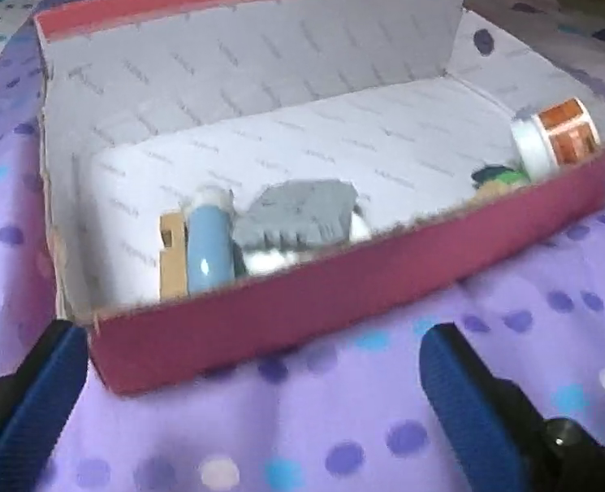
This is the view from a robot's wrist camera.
Query: Is the box seen at (352, 314) out past 40 cm from the camera? Return a boolean.
Result: False
Query: please estimate depth for the point at (518, 299)
Result: Approximately 19.1 cm.
Query: What's the camera depth reading for the bedspread seen at (271, 452)?
Result: Approximately 14.9 cm.
Query: What depth does the camera see the point at (213, 231) at?
Result: Approximately 19.5 cm.
Query: Okay, the point at (276, 124) versus the point at (302, 313): which one's closer to the camera?
Result: The point at (302, 313).
Query: From where this photo was taken, how far away is the point at (405, 489)?
Result: Approximately 13.4 cm.
Query: Please report how much more distance separates the camera from the point at (299, 32) than from the point at (516, 306).
Result: Approximately 8.7 cm.
